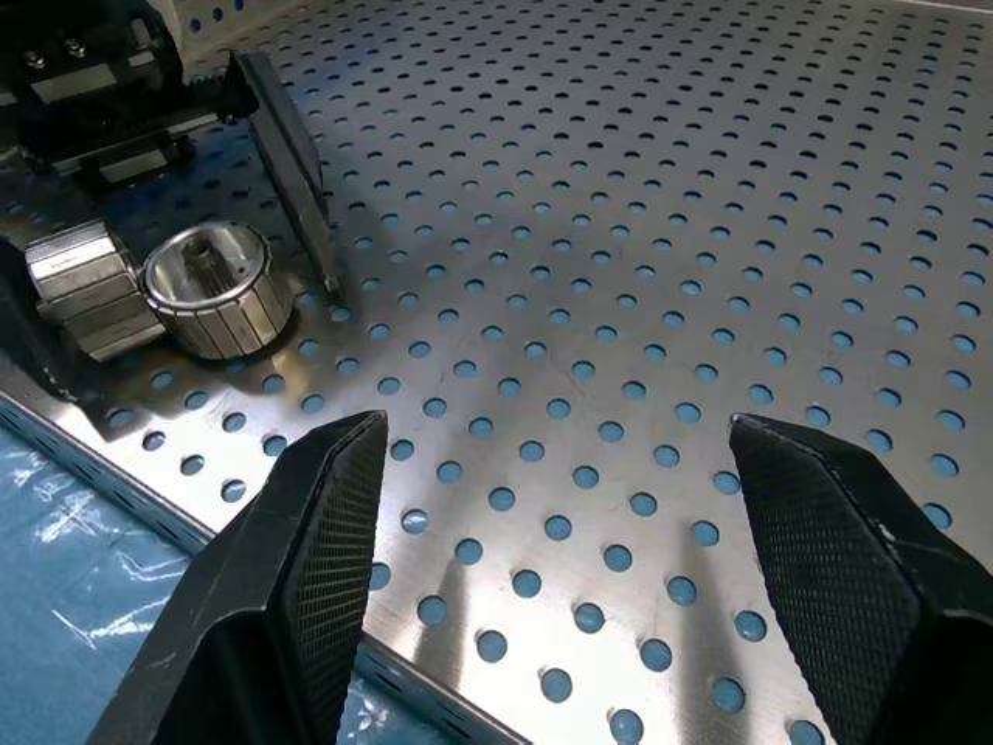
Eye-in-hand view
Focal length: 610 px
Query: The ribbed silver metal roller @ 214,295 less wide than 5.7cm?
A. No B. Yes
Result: B
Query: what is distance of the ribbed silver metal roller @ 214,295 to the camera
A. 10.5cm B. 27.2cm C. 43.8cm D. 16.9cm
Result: D
